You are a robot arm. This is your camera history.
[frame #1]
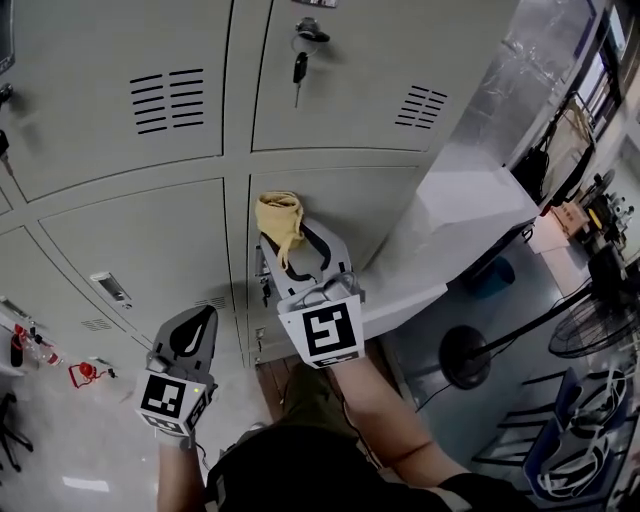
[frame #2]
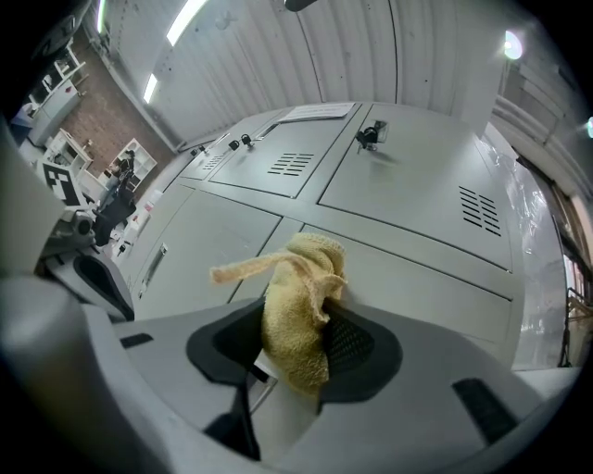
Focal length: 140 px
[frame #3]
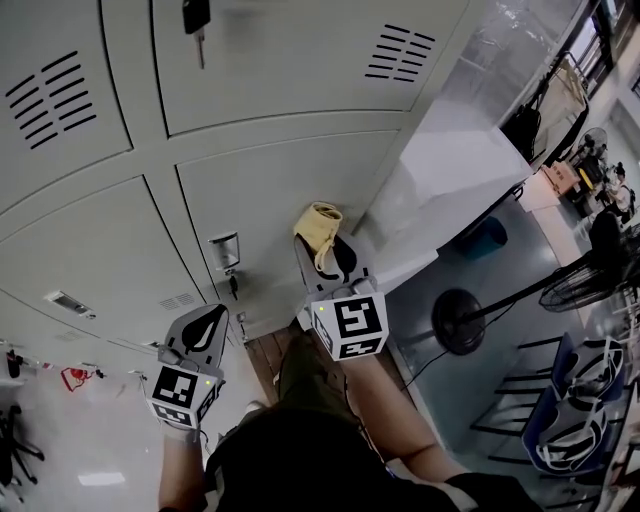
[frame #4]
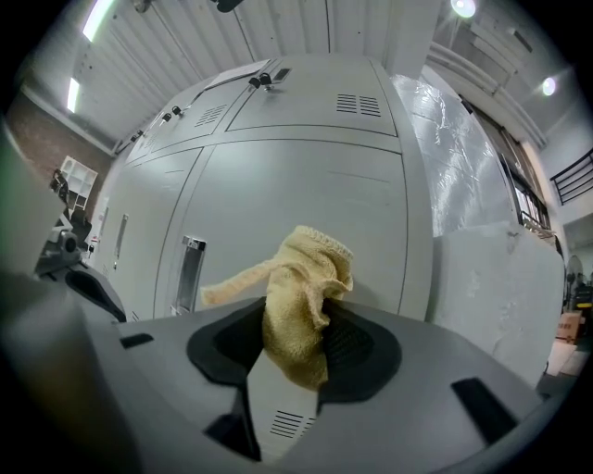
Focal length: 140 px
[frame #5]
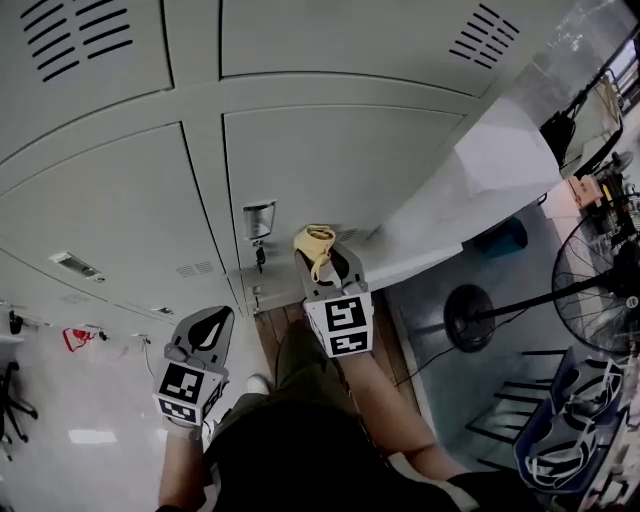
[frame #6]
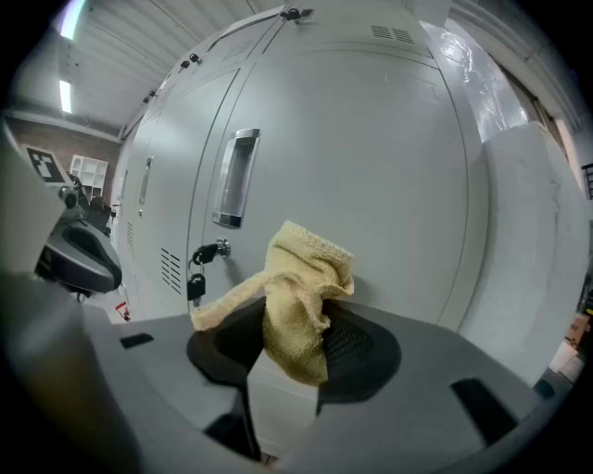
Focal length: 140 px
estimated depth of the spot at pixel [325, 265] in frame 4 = 9 cm
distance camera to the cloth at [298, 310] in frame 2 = 8 cm
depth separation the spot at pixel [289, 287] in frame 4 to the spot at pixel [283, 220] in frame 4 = 5 cm
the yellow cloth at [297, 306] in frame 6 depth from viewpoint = 8 cm
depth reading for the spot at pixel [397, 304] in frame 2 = 9 cm
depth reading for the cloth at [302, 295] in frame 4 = 8 cm
